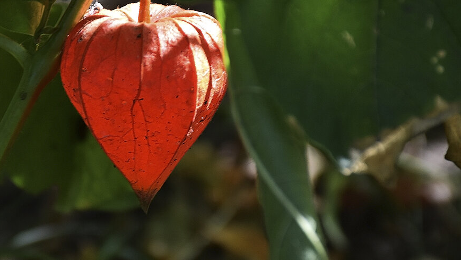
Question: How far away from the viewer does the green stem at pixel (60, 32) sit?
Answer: It's about 27.4 cm away.

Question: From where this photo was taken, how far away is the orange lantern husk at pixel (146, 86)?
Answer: It's about 26.3 cm away.

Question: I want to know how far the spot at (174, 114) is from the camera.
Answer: Maybe 26.8 cm.

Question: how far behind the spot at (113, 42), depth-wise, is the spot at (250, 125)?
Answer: The spot at (250, 125) is 4.4 cm farther back.

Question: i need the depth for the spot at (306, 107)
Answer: I'd estimate 22.6 cm.

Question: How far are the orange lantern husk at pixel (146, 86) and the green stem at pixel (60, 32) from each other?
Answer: 2.9 cm

